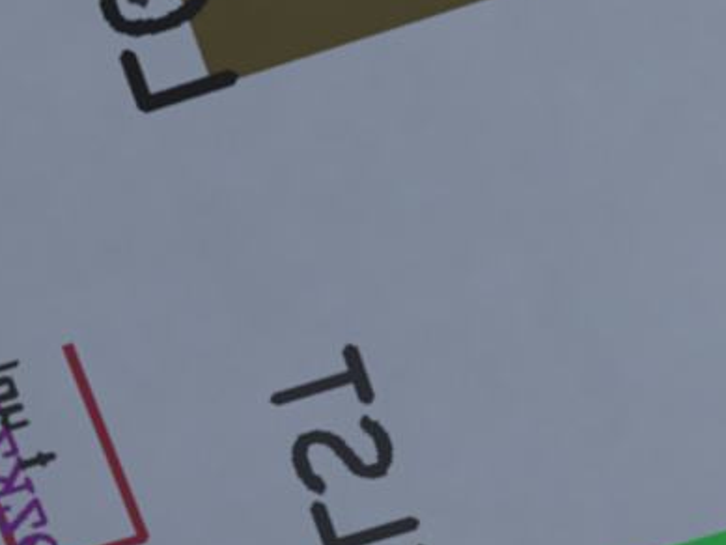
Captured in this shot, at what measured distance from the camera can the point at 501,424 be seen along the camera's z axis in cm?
24.5

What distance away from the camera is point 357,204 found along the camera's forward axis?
238mm

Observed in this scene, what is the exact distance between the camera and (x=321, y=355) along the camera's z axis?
0.797 ft

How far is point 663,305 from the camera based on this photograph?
0.792ft

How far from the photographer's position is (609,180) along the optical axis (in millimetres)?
237
